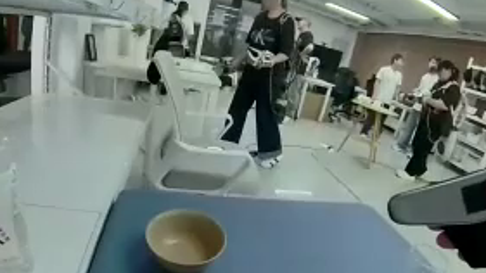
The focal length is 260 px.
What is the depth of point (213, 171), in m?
1.078
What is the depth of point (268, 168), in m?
2.302
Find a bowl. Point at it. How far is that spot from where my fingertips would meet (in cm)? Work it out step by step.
Where the fingertips would meet: at (264, 265), depth ≈ 11.0 cm
Bowl: at (185, 241), depth ≈ 39.2 cm
Forward = object depth − fingertip depth = 39.2 − 11.0 = 28.2 cm
Right of the fingertips ≈ -10.5 cm
Down from the fingertips ≈ 9.7 cm
Straight-line distance = √(forward² + right² + down²) = √(28.2² + (-10.5)² + 9.7²) = 31.6 cm
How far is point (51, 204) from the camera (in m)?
0.403
